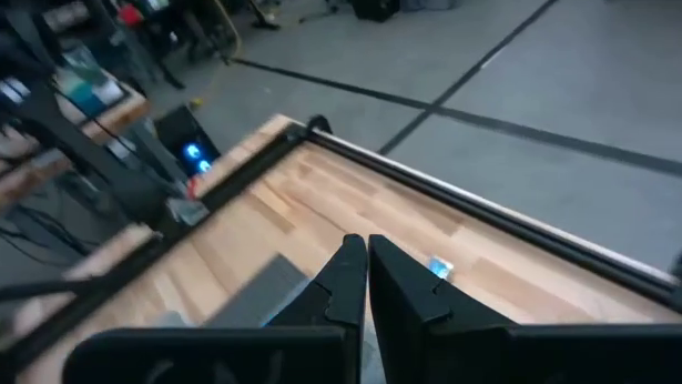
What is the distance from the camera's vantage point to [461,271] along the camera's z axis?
512 millimetres

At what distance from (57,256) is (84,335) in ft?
4.123

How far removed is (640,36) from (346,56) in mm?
2062

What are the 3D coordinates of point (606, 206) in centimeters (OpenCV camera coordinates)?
(105.3, 5.9, 143.3)

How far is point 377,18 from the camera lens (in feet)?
11.551

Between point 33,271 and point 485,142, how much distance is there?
2361 millimetres

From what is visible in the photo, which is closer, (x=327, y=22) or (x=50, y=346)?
(x=50, y=346)

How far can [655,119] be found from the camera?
1656 mm

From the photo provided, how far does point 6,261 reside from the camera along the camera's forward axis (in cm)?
168.6

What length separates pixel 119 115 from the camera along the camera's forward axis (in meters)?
1.488

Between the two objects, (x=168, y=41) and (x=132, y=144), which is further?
(x=168, y=41)

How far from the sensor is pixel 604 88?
75.02 inches

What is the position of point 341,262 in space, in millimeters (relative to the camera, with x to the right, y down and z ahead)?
(0, 16, 85)

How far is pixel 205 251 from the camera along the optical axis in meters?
0.719

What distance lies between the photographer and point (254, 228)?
722 mm

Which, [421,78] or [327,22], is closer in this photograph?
[421,78]

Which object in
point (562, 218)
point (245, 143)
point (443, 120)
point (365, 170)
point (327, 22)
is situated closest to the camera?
point (365, 170)

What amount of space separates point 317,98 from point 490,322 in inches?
114.47

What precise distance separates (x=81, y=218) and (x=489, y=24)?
3.371 meters

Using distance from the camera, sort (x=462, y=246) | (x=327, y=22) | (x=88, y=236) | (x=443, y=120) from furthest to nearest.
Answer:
(x=327, y=22) → (x=88, y=236) → (x=443, y=120) → (x=462, y=246)

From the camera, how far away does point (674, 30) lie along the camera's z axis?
6.677 ft

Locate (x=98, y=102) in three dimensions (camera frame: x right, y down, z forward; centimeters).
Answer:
(-106.4, -39.1, 156.1)

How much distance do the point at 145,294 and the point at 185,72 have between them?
4353 mm
